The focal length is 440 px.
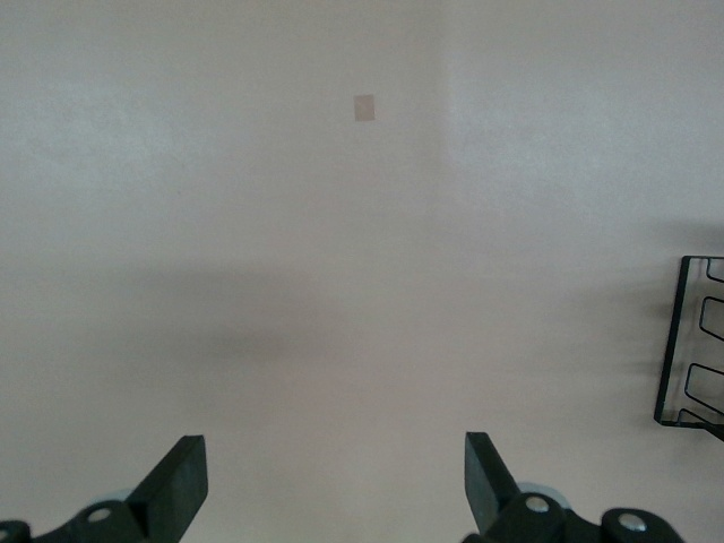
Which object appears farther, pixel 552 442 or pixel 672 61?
pixel 552 442

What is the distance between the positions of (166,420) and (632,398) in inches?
24.78

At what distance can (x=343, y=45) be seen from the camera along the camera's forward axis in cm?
51.1

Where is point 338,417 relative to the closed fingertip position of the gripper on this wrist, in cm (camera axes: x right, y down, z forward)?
(-2.6, 12.9, 42.7)

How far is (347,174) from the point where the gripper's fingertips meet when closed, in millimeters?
416

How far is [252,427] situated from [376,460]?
17.5 centimetres

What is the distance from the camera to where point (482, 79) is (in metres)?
0.514

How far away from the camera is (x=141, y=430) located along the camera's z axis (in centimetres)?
60.2

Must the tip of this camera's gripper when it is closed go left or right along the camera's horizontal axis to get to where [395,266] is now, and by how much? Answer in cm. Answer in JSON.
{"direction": "right", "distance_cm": 4.8}

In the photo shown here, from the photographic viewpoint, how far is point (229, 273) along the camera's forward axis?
56.1 cm

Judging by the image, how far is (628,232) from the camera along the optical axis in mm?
541

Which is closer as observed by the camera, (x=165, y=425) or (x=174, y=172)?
(x=174, y=172)

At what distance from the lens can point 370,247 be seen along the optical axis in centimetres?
55.1

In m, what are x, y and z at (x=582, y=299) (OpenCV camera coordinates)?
(0.276, 0.029, 0.557)

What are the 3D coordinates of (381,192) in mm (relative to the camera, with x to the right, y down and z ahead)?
(20, -103, 539)

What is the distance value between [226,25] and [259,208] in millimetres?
215

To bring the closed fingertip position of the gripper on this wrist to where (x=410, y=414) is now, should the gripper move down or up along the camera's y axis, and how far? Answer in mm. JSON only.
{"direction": "down", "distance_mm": 123}

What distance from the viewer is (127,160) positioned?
53.9 cm

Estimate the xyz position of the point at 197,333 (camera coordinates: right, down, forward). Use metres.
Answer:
(-0.221, 0.075, 0.576)

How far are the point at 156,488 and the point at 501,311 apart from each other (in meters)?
0.502

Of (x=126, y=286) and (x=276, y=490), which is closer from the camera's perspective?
(x=126, y=286)

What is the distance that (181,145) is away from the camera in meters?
0.535

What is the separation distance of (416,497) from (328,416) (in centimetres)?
17.1

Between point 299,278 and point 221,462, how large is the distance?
28.5 cm

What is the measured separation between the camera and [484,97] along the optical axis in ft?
1.697
